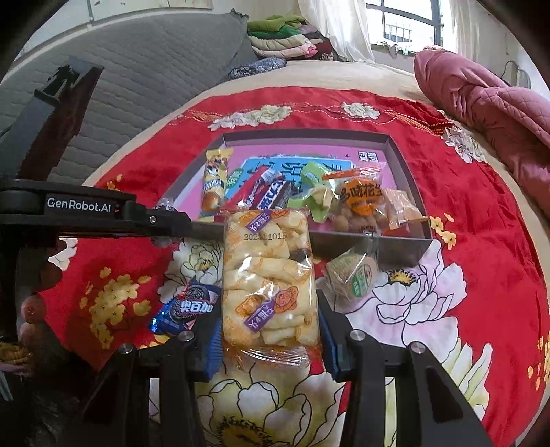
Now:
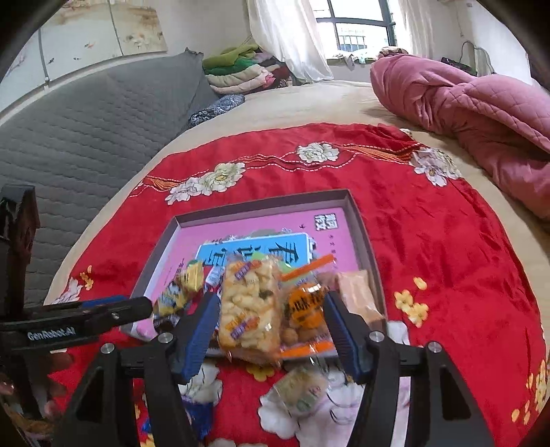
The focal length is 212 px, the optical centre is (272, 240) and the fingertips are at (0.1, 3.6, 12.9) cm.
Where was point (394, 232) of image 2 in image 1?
[427, 175]
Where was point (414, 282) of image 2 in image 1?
[444, 215]
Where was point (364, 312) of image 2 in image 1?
[409, 212]
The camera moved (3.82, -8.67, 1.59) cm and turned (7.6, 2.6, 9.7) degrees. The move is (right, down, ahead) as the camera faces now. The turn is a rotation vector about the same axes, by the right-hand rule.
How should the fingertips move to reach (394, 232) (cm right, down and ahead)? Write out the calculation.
Match in image 1: (427, 175)
Lens distortion: too large to triangulate
Depth by eye ≈ 24.1 cm
Right of the camera ≈ 15.7 cm
Down from the camera ≈ -1.0 cm
From the fingertips = (right, down, depth) − fingertips = (15.7, -1.0, 24.1) − (0.1, 3.6, 12.9) = (15.6, -4.6, 11.2) cm
Between the fingers? no
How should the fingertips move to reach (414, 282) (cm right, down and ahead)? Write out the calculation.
Match in image 1: (444, 215)
Lens distortion: too large to triangulate
Depth by eye ≈ 19.3 cm
Right of the camera ≈ 15.8 cm
Down from the camera ≈ 4.7 cm
From the fingertips = (right, down, depth) − fingertips = (15.8, 4.7, 19.3) − (0.1, 3.6, 12.9) = (15.7, 1.1, 6.4) cm
Between the fingers? no
